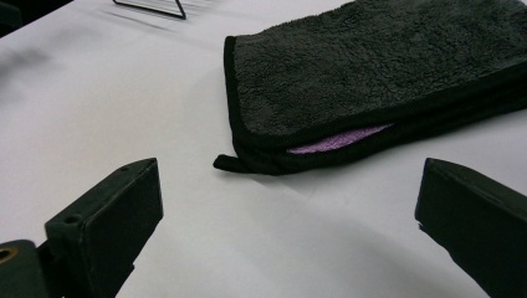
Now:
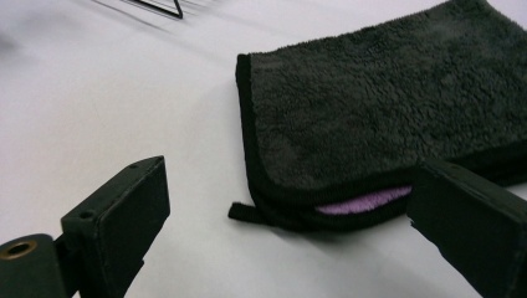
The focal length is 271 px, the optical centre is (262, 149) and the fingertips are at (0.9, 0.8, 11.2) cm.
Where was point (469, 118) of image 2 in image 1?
[432, 66]
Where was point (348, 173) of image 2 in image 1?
[316, 119]
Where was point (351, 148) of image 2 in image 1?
[321, 100]
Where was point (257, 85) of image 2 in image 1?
[239, 56]
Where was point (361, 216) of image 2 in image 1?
[327, 154]
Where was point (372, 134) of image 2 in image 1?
[341, 88]
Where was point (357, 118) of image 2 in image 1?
[328, 77]
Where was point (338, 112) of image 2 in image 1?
[312, 73]
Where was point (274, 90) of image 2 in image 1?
[253, 59]
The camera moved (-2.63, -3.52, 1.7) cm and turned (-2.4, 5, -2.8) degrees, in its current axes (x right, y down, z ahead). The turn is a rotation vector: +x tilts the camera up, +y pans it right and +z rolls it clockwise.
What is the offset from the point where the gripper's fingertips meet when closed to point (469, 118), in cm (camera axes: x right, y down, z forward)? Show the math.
In image 1: (432, 66)
Lens distortion: small
Without the rotation = (432, 66) rotated by (2.4, -5, 2.8) degrees = (406, 65)
Shift in x = 406 - 469 = -63 px
Pixels from centre = 406 - 262 = 144 px
Depth = (focal length * move right - pixels from centre * move ahead) / shift = (271 * (-2.63) - 144 * 1.7) / (-63) = (-712.73 - 244.8) / (-63) = -957.53 / (-63) = 15.2 cm
Right of the camera: about 11.8 cm
Down from the camera: about -1.8 cm
Offset = (right, down, depth) - fingertips = (11.8, -1.8, 15.2) - (0.9, 0.8, 11.2) = (10.9, -2.6, 4.0) cm
Between the fingers? no
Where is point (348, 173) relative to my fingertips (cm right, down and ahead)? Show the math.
In image 1: (316, 119)
Lens distortion: small
Without the rotation = (316, 119) rotated by (2.4, -5, 2.8) degrees = (294, 110)
Shift in y = 110 - 173 = -63 px
Pixels from centre = 110 - 149 = -39 px
Depth = (focal length * move down - pixels from centre * move ahead) / shift = (271 * (-3.52) - (-39) * 1.7) / (-63) = (-953.92 - (-66.3)) / (-63) = -887.62 / (-63) = 14.1 cm
Right of the camera = (x - centre x) * depth / focal length = (348 - 262) * 14.1 / 271 = 4.5 cm
Down from the camera = (y - centre y) * depth / focal length = (173 - 149) * 14.1 / 271 = 1.2 cm
Offset = (right, down, depth) - fingertips = (4.5, 1.2, 14.1) - (0.9, 0.8, 11.2) = (3.6, 0.4, 2.9) cm
Between the fingers? no
